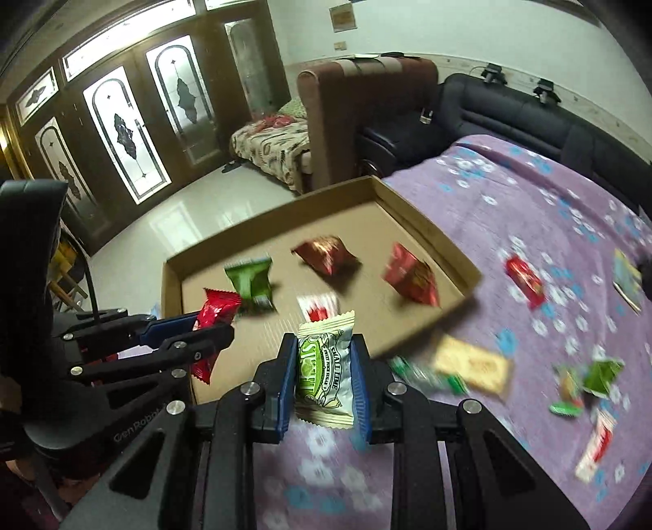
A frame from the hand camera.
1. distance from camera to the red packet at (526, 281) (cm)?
approximately 20.8 cm
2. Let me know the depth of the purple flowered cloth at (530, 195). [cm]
approximately 30.1 cm
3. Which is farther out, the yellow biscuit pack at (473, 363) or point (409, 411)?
the yellow biscuit pack at (473, 363)
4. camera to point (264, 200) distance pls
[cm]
approximately 187.2 cm
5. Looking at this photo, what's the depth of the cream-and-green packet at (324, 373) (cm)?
approximately 10.5 cm
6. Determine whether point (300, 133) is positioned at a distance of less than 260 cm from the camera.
yes
